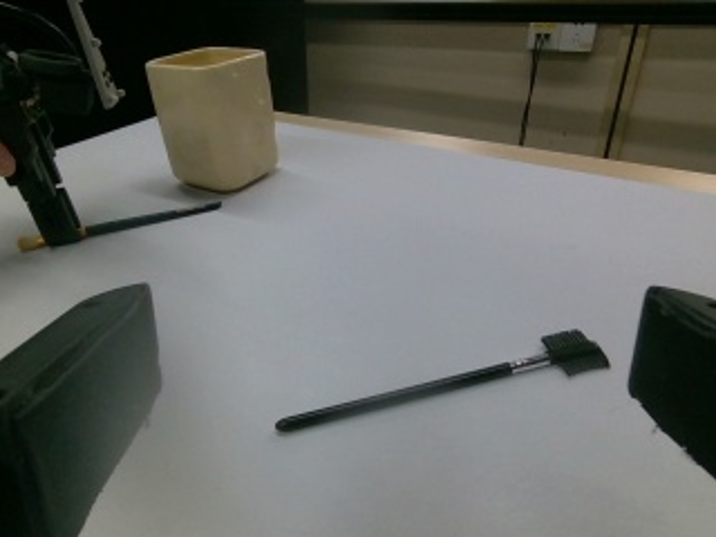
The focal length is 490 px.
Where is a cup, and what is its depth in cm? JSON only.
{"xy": [209, 83], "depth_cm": 38.3}
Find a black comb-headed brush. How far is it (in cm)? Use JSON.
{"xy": [573, 352], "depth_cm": 24.0}
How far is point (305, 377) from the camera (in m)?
0.244
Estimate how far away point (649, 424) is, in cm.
20.7
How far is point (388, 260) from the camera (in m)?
0.331
